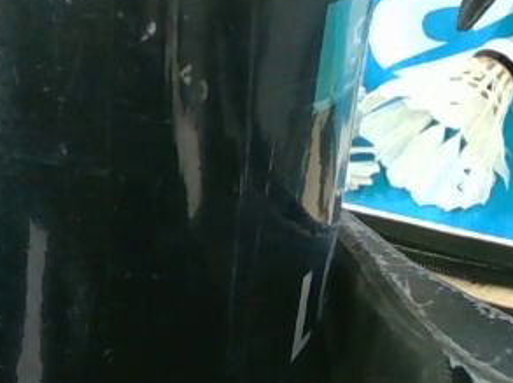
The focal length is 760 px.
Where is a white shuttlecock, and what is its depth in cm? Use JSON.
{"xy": [429, 125], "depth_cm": 34.4}
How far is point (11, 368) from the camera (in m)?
0.096
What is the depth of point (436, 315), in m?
0.095
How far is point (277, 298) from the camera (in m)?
0.100
